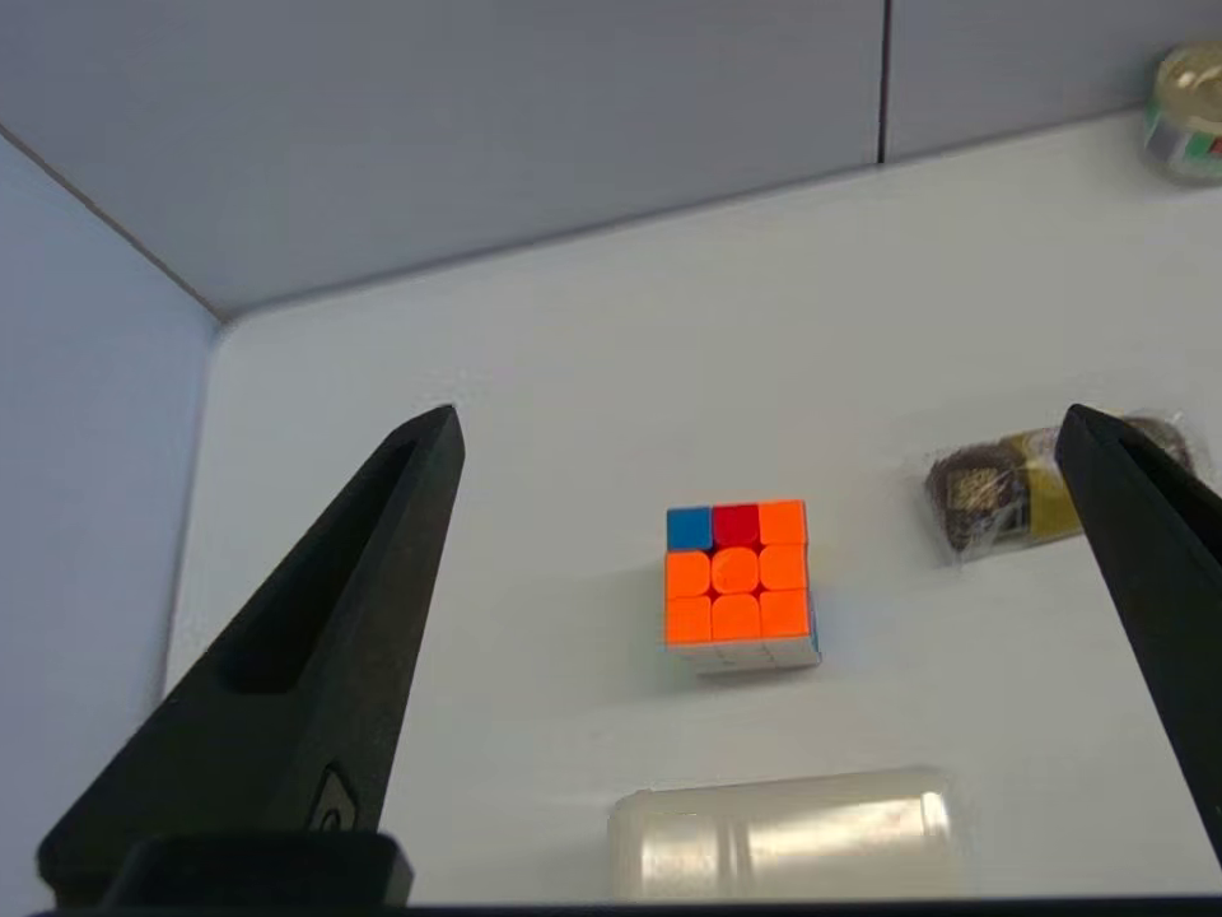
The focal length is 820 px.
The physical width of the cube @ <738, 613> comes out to 5 cm.
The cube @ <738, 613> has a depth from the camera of 31 cm.
